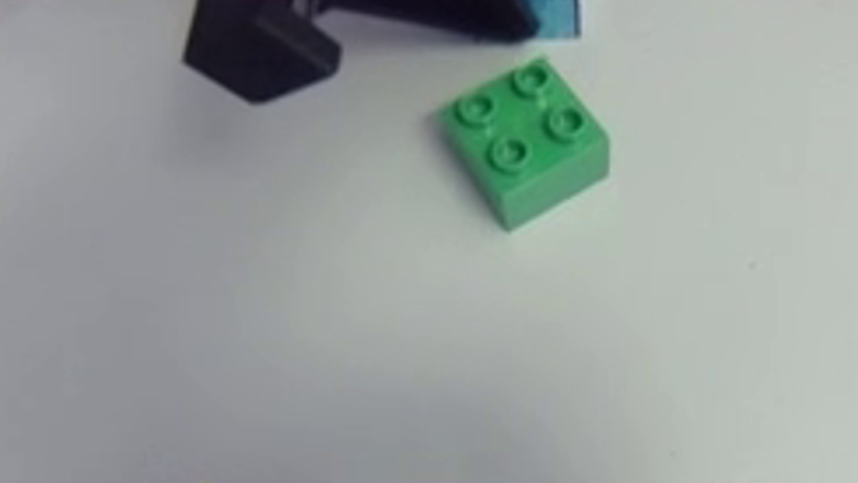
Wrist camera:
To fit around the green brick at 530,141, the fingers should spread 32 mm.
